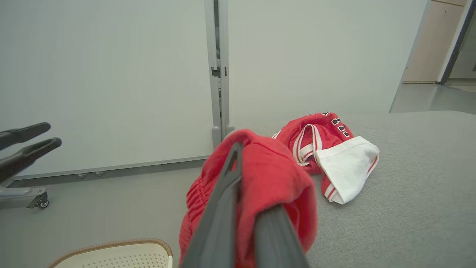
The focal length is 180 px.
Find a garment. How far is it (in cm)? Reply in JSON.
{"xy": [337, 155], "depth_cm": 32.1}
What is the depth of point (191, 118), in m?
0.826
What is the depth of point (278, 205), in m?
0.068
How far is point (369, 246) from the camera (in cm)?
23.8
